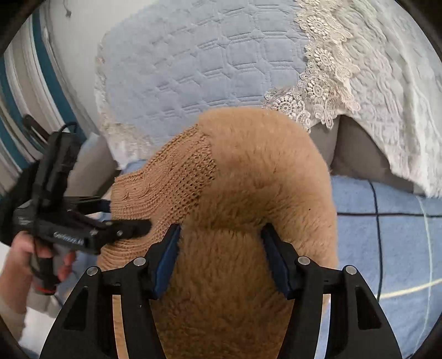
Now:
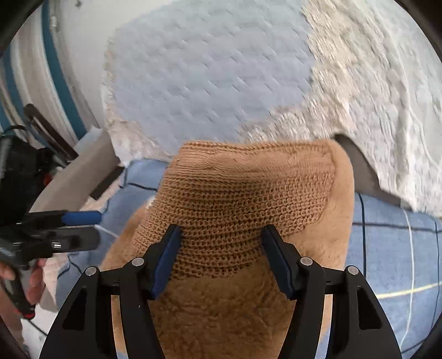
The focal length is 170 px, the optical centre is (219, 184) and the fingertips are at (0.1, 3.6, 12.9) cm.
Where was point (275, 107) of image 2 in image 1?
[270, 91]
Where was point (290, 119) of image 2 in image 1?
[288, 102]
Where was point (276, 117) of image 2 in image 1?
[272, 101]
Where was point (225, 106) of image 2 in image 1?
[217, 95]
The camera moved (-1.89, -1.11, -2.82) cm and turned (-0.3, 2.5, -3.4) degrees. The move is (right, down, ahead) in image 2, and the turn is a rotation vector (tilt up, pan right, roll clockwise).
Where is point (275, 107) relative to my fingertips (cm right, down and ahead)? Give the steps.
Match in image 1: (270, 91)
Lens distortion: too large to triangulate
Estimated depth ≈ 27.2 cm
Right of the camera ≈ 10.1 cm
Down from the camera ≈ -13.8 cm
From the fingertips = (right, down, depth) − fingertips = (10.1, -13.8, 27.2) − (0.1, 3.6, 12.9) = (10.0, -17.4, 14.3) cm
If I closed now, would that point be between the fingertips? no
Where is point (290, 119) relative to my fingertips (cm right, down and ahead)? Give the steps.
Match in image 1: (288, 102)
Lens distortion: too large to triangulate
Estimated depth ≈ 27.4 cm
Right of the camera ≈ 13.0 cm
Down from the camera ≈ -11.9 cm
From the fingertips = (right, down, depth) − fingertips = (13.0, -11.9, 27.4) − (0.1, 3.6, 12.9) = (12.9, -15.5, 14.5) cm
If I closed now, would that point be between the fingertips? no
